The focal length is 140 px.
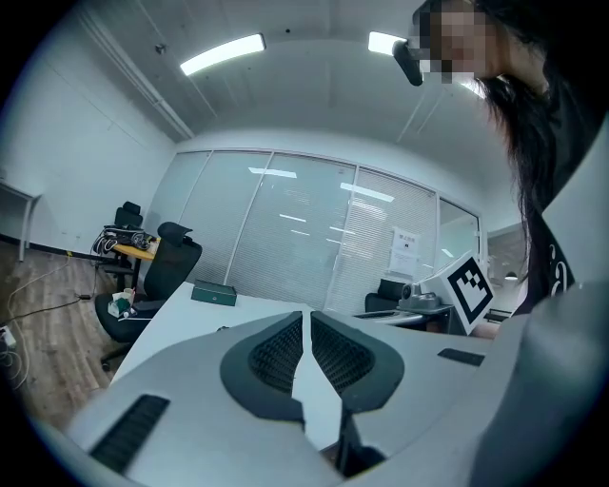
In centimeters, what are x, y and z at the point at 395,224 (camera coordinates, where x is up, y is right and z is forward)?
(18.6, 94.5, 136.5)

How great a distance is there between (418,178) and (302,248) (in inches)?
66.51

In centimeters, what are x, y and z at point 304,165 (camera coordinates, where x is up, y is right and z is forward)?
(90.5, -1.8, 157.6)

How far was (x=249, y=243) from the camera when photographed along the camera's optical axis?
56.86 inches

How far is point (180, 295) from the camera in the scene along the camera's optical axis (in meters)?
0.566

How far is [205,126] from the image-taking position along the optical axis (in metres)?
1.916

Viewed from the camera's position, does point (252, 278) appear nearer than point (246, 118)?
Yes

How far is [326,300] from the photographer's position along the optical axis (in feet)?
4.224

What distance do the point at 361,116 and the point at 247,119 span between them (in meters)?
1.799

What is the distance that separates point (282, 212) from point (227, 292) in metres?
0.985

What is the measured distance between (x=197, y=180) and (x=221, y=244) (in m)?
1.128

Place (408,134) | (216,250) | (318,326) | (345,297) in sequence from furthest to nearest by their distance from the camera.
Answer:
(408,134), (216,250), (345,297), (318,326)

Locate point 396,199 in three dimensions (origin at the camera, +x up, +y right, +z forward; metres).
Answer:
(0.485, 1.013, 1.416)

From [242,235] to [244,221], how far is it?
0.160 metres

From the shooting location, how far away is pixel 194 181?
66.38 inches

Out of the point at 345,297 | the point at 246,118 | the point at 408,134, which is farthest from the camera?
the point at 246,118

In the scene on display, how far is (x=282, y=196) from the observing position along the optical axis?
59.80 inches

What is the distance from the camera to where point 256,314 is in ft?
2.339

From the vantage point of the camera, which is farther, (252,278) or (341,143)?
(341,143)

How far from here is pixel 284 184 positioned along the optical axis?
5.073 feet

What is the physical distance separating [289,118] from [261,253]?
202.7 cm

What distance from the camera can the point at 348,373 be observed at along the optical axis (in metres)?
0.065

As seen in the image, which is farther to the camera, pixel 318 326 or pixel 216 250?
pixel 216 250
